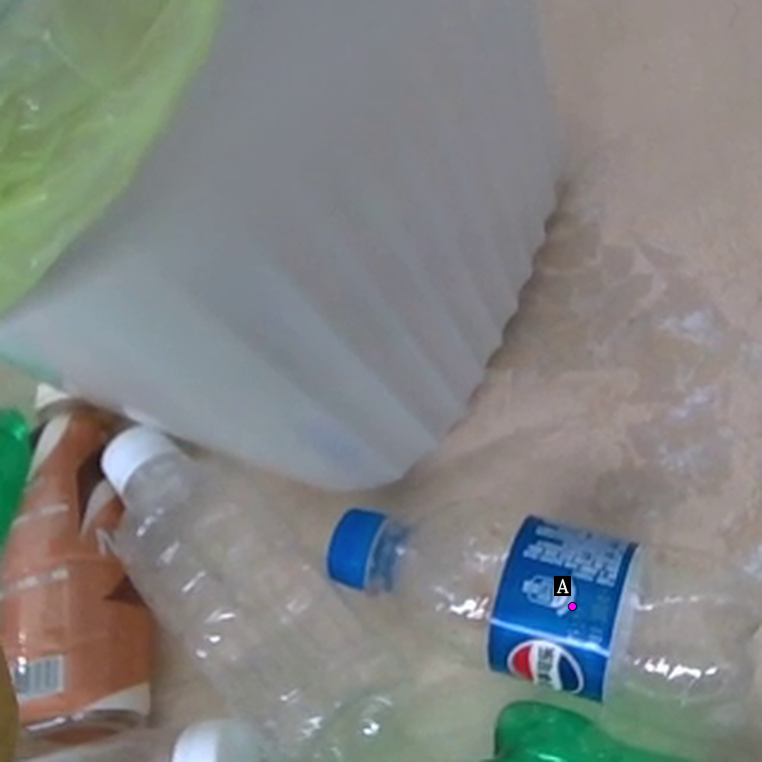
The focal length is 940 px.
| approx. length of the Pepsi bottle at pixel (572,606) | 6.1 inches. |
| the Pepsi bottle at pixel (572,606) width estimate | 2.1 inches. |
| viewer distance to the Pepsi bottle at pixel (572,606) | 12.4 inches. |
